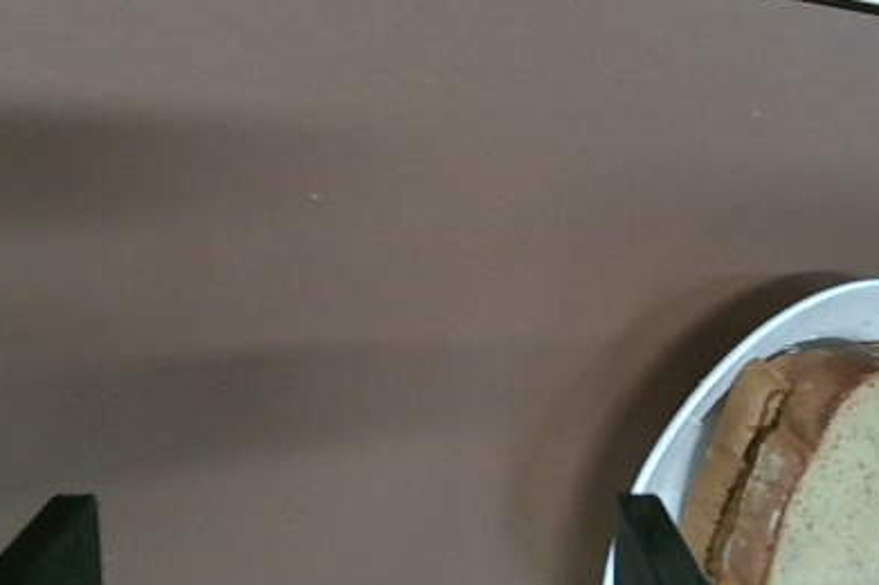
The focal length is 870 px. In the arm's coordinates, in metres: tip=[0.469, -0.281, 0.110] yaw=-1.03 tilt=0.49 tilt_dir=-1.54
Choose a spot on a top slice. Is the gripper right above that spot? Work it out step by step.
Top slice: at (868, 498)
Spot straight below the gripper: (220, 289)
Error right in the image ~ 0.226 m
Error up in the image ~ -0.113 m
Image right, in the arm's axes = (cos(yaw), sin(yaw)) = (cos(-1.03), sin(-1.03)) = (0.515, -0.857)
Image up, in the arm's axes = (-sin(yaw), cos(yaw)) = (0.857, 0.515)
Move = error right * image right + error up * image up = 0.226 * (0.515, -0.857) + (-0.113) * (0.857, 0.515) = (0.020, -0.252) m
Target = tip + move = (0.469, -0.281) + (0.020, -0.252) = (0.489, -0.533) m
Length of the move = sqrt(0.020**2 + (-0.252)**2) = 0.253 m
Lined up (within 0.02 m)? 0.253 >= 0.02, so no
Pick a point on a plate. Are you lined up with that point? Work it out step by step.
Plate: at (877, 300)
Spot straight below the gripper: (220, 289)
Error right in the image ~ 0.256 m
Error up in the image ~ -0.050 m
Image right, in the arm's axes = (cos(yaw), sin(yaw)) = (cos(-1.03), sin(-1.03)) = (0.515, -0.857)
Image up, in the arm's axes = (-sin(yaw), cos(yaw)) = (0.857, 0.515)
Move = error right * image right + error up * image up = 0.256 * (0.515, -0.857) + (-0.050) * (0.857, 0.515) = (0.089, -0.245) m
Target = tip + move = (0.469, -0.281) + (0.089, -0.245) = (0.558, -0.526) m
Length of the move = sqrt(0.089**2 + (-0.245)**2) = 0.261 m
Lined up (within 0.02 m)? 0.261 >= 0.02, so no
